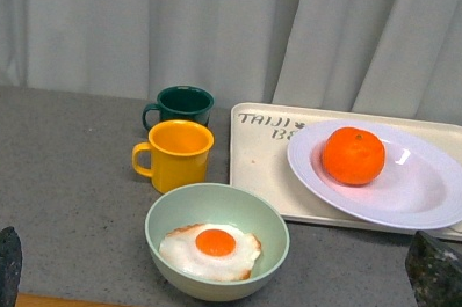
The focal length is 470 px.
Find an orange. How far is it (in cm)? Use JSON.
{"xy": [352, 156], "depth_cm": 55.3}
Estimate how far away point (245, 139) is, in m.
0.676
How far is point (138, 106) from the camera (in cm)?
75.6
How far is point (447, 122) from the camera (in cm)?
72.7
